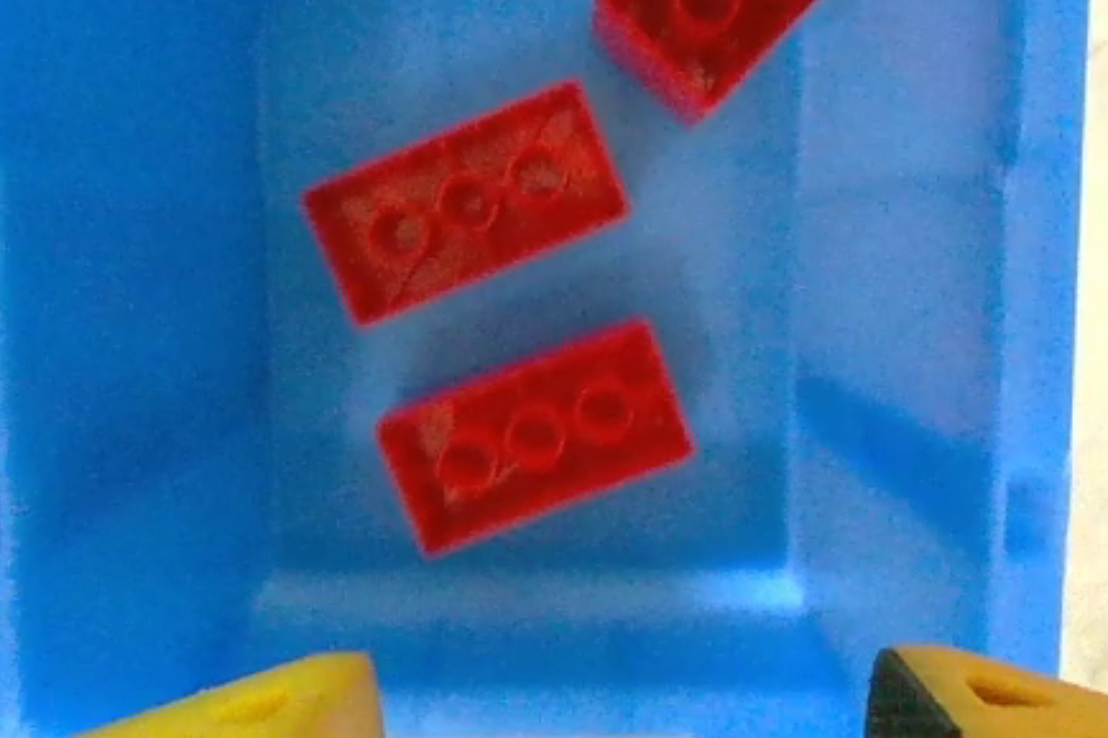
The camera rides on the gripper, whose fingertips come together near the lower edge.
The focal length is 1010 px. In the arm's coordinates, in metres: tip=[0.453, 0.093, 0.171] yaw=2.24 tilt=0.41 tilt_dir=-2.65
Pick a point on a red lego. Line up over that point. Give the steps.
Red lego: at (580, 420)
Going straight down, the gripper lands at: (579, 457)
Gap right in the picture ≈ 0.000 m
Gap up in the picture ≈ 0.009 m
Picture right, in the arm's axes = (cos(yaw), sin(yaw)) = (cos(2.24), sin(2.24)) = (-0.620, 0.784)
Picture up, in the arm's axes = (-sin(yaw), cos(yaw)) = (-0.784, -0.620)
Move = gap right × picture right + gap up × picture up = 0.000 × (-0.620, 0.784) + 0.009 × (-0.784, -0.620) = (-0.007, -0.006) m
New position = tip + move = (0.453, 0.093) + (-0.007, -0.006) = (0.446, 0.087) m
Length of the move = √((-0.007)² + (-0.006)²) = 0.009 m
Lined up before moving (within 0.02 m)? 0.009 < 0.02, so yes
